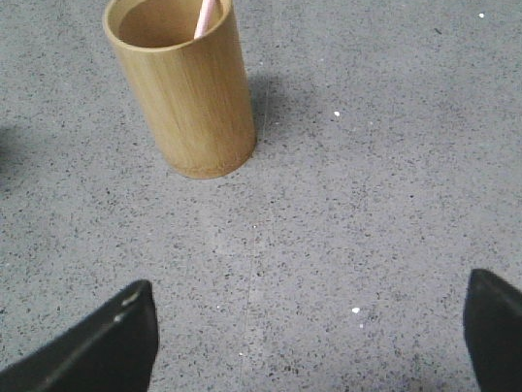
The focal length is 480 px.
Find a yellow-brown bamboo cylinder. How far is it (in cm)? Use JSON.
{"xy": [184, 81], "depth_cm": 29.8}
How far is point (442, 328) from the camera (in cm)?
30.8
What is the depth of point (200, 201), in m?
0.371
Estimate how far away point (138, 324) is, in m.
0.103
